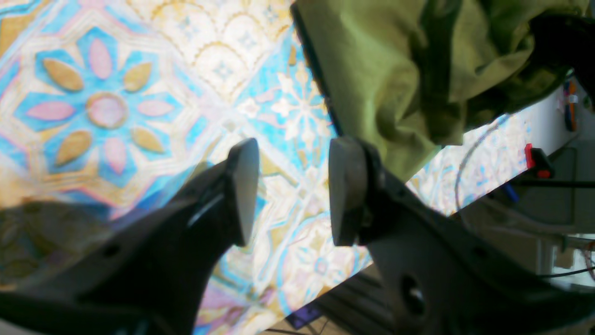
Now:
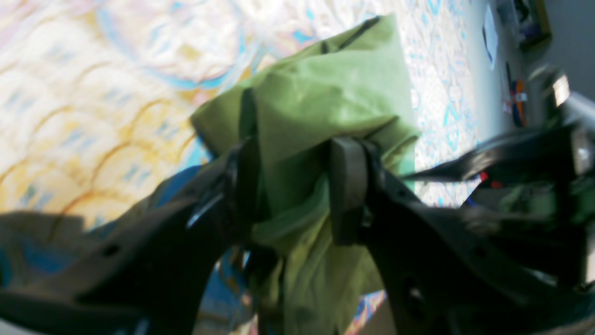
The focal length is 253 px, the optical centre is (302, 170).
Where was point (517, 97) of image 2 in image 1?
[569, 98]
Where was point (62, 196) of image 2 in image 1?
[199, 37]
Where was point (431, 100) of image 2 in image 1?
hidden
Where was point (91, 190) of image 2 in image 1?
[217, 41]
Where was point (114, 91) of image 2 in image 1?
out of view
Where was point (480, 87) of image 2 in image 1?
hidden
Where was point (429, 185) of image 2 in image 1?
[473, 149]
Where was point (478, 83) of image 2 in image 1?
hidden
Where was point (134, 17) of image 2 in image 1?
out of view
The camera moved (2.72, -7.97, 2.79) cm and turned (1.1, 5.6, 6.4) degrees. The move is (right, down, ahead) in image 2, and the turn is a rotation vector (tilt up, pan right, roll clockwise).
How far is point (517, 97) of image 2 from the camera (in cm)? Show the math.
Same point in image 1: (569, 98)
Lens distortion: too large to triangulate
Depth ≈ 118.0 cm
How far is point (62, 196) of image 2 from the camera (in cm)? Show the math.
Same point in image 1: (199, 37)
Lens distortion: small
With the camera's turn undone = (199, 37) rotated by (-1.1, -5.6, -6.4) degrees = (155, 51)
Disparity in y = 51 − 196 = -145 px
Pixels from centre = 51 − 170 = -119 px
Depth = (focal length × move down − pixels from centre × move ahead) ÷ disparity = (253 × (-7.97) − (-119) × 2.79) ÷ (-145) = (-2016.41 − (-332.01)) ÷ (-145) = -1684.4 ÷ (-145) = 11.6 cm
